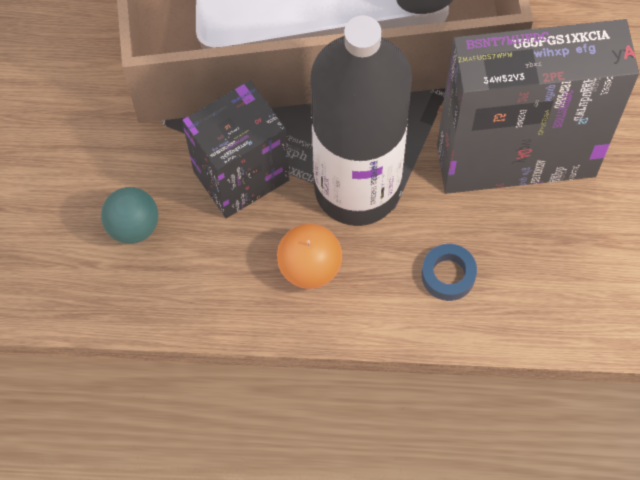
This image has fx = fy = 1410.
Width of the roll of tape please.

0.05 meters

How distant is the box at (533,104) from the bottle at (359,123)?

0.17 meters

